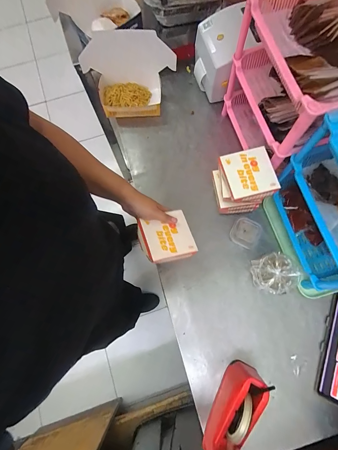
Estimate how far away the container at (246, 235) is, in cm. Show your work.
Endpoints: (231, 226), (259, 239)
True span ≈ 8.6 cm
Apparent span = √((259 − 231)² + (239 − 226)²) = 31 px
Focal length ≈ 240 px
Distance from the camera = focal length × true span / apparent span = 240 × 8.6 / 31 = 66.6 cm
